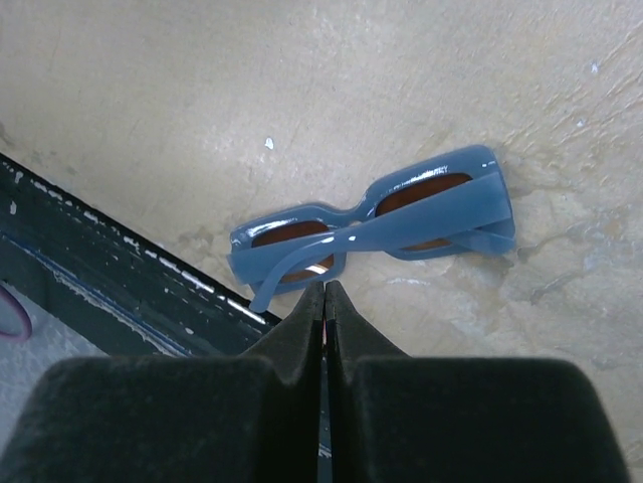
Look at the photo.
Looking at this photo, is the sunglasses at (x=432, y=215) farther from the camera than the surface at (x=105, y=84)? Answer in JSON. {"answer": false}
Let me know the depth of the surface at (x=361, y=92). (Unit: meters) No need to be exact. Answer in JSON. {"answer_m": 0.18}
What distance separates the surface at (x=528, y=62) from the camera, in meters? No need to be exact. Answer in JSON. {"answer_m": 0.15}
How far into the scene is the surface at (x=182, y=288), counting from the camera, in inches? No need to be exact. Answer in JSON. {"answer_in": 10}
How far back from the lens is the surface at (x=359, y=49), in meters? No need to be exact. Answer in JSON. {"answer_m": 0.17}
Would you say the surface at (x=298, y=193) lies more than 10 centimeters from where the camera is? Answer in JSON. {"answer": true}
